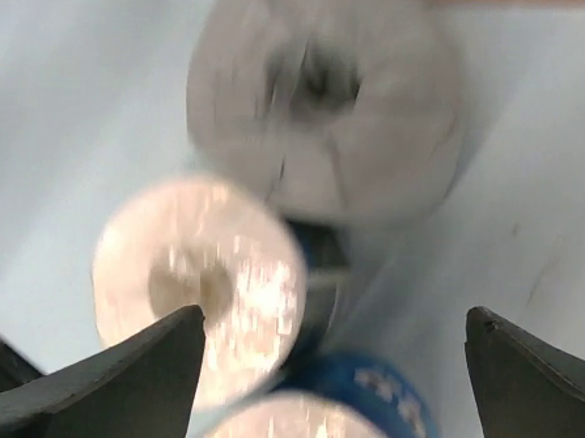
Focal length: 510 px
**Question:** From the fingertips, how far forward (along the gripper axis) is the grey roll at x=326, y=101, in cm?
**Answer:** 9.6 centimetres

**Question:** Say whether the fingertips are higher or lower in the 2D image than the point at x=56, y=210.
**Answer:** lower

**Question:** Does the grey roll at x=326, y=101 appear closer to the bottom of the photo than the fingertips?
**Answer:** no

